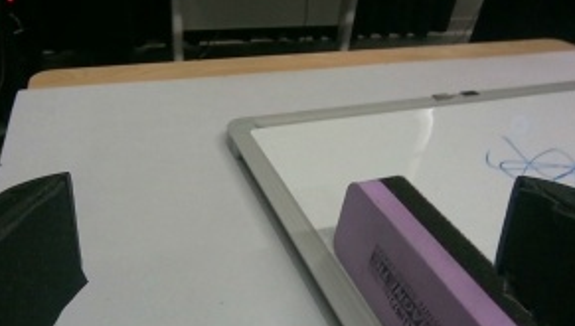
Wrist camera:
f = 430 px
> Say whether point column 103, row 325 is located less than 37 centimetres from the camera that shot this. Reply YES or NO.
YES
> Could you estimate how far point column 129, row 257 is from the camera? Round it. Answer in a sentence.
From where the picture was taken, point column 129, row 257 is about 23 centimetres away.
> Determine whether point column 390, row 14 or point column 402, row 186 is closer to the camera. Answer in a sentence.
Comparing point column 390, row 14 with point column 402, row 186, the nearer to the camera is point column 402, row 186.
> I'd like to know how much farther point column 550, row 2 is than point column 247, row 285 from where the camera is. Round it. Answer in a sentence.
The additional distance from the camera to point column 550, row 2, beyond point column 247, row 285, is 106 centimetres.
